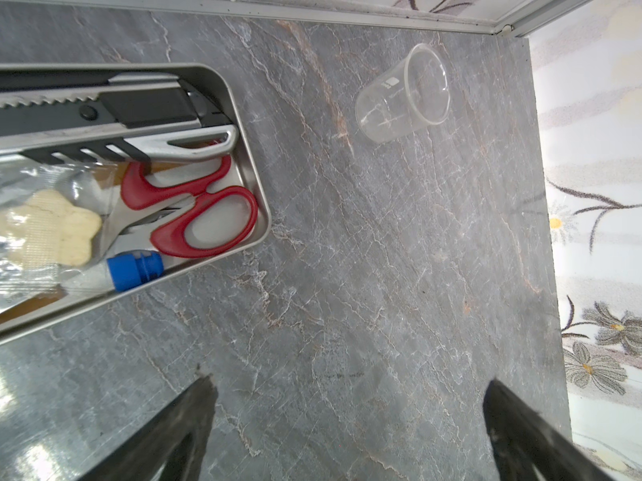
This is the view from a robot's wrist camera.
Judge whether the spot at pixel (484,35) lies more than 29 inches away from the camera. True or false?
false
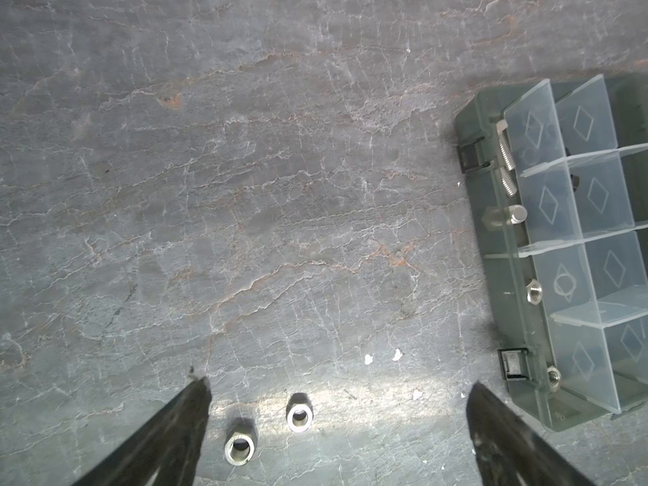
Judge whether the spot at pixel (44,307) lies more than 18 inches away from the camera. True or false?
false
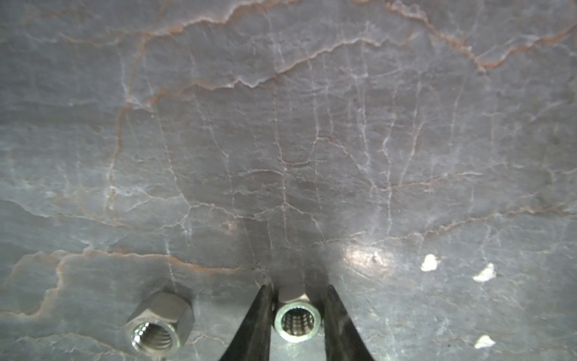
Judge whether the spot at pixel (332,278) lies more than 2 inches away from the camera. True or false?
true
